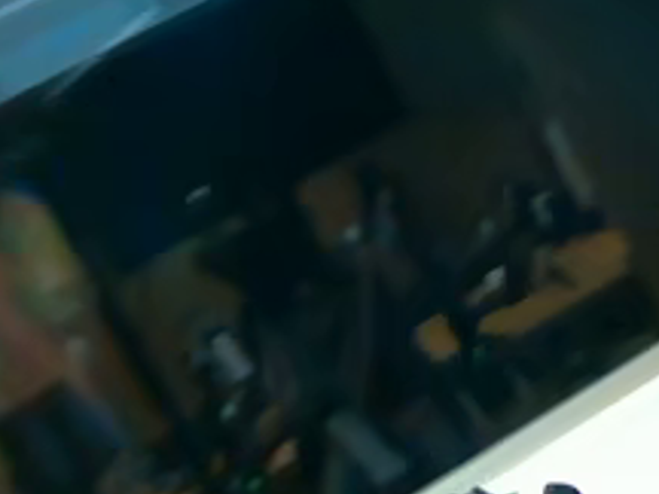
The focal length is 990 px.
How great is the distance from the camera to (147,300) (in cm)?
284.0

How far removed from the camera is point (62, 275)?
284.1 cm

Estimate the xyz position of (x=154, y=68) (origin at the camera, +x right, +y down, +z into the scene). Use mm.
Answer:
(-485, -513, 2929)

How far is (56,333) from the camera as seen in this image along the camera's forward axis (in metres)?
2.817

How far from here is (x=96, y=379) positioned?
2795 millimetres

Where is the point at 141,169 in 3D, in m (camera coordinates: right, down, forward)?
(-0.509, -0.221, 2.890)

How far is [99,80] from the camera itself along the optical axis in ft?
9.617

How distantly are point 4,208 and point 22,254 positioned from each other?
5.39 inches

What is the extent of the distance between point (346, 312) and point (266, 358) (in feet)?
0.821

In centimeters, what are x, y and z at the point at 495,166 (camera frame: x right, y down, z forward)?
(49.1, -23.7, 285.5)

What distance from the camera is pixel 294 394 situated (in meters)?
2.820

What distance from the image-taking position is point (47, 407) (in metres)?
2.795

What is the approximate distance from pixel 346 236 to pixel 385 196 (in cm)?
16.0

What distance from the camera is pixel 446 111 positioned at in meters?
2.856

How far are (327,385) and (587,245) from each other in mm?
849

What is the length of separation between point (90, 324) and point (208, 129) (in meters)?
0.625

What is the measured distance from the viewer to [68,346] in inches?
110.73

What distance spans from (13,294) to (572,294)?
1.532m
